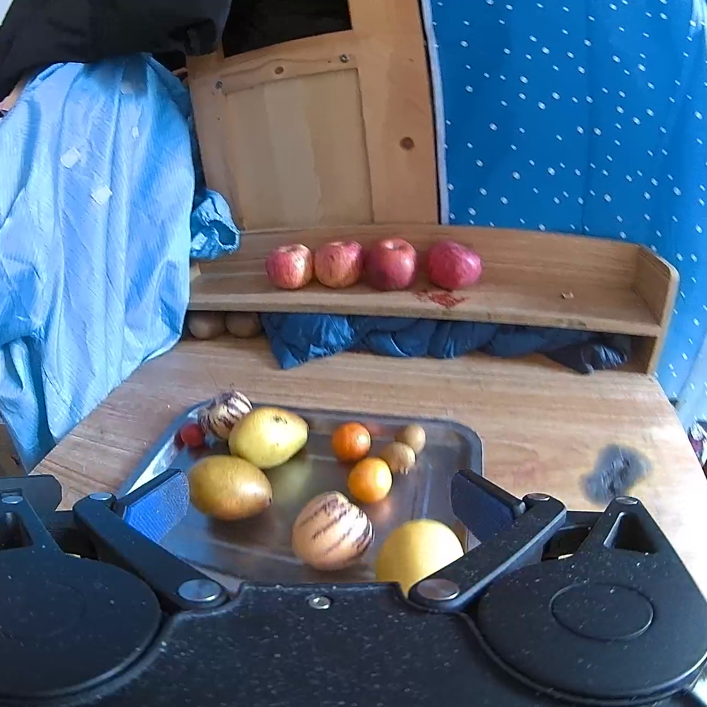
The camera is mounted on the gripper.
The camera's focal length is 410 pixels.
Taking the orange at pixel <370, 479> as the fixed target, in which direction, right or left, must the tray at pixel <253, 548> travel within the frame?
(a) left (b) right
b
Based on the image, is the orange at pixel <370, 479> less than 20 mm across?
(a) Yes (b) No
b
